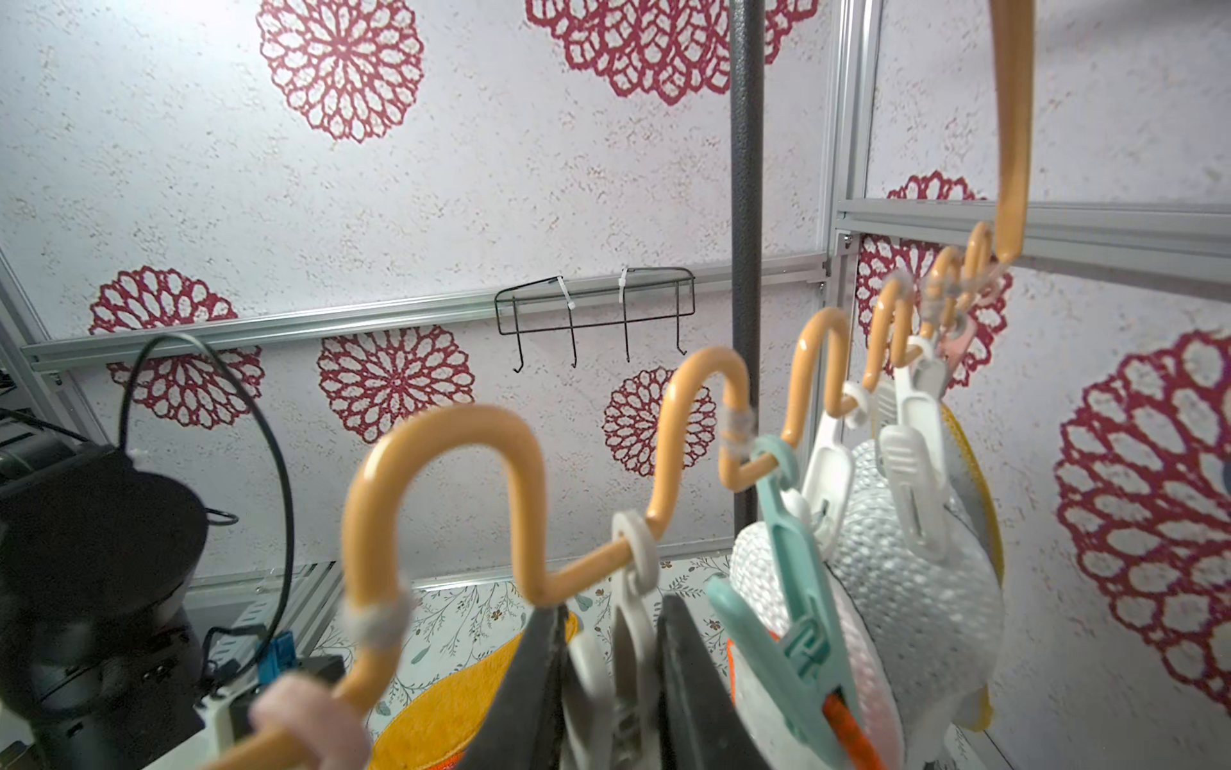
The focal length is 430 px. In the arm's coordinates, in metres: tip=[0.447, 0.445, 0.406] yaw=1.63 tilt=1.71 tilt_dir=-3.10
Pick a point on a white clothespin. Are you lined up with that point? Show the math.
White clothespin: pixel (626, 627)
Spot straight below the gripper: (613, 622)
Gap right in the picture ~ 0.003 m
Gap up in the picture ~ -0.011 m
Picture right, in the arm's axes = (cos(yaw), sin(yaw)) = (cos(1.63), sin(1.63)) = (-0.059, 0.998)
Picture up, in the arm's axes = (-sin(yaw), cos(yaw)) = (-0.998, -0.059)
Move = gap right * picture right + gap up * picture up = 0.003 * (-0.059, 0.998) + (-0.011) * (-0.998, -0.059) = (0.011, 0.004) m
Goal = tip + move = (0.447, 0.445) + (0.011, 0.004) = (0.458, 0.449) m
Length of the move = sqrt(0.011**2 + 0.004**2) = 0.012 m
Lined up (within 0.02 m)? 0.012 < 0.02, so yes
